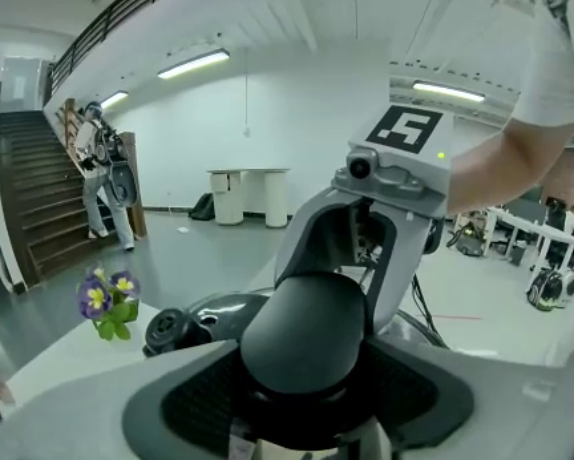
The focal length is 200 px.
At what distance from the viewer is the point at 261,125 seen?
108.56 inches

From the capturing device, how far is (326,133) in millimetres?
2545

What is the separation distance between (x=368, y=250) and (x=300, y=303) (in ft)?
0.465

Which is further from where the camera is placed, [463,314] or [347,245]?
[463,314]

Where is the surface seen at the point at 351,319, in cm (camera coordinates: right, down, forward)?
(3.4, 4.8, 9.8)

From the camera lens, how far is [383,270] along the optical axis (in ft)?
0.397

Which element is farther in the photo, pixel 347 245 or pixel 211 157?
pixel 211 157

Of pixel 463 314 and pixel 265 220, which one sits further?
pixel 265 220

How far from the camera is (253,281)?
1.463 meters

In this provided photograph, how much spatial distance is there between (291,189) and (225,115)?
5.177 ft

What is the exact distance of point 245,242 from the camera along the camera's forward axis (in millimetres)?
2193

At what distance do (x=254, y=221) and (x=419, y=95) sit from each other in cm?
385.5

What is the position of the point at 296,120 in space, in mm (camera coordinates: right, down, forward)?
(129, -1516, 2602)

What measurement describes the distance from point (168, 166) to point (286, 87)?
250.9 cm

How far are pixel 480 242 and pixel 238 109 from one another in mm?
4176

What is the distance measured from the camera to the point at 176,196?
3.540 m

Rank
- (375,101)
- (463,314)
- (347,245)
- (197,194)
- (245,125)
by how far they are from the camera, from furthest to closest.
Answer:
(197,194) > (245,125) > (375,101) > (463,314) > (347,245)

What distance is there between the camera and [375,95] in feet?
7.297

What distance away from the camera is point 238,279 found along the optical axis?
1.489 m

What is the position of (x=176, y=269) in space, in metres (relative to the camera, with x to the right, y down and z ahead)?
(-0.973, 0.332, 1.615)

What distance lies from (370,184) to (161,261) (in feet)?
6.685

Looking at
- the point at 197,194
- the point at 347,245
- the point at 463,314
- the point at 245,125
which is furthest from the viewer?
the point at 197,194

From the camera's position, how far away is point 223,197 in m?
2.674
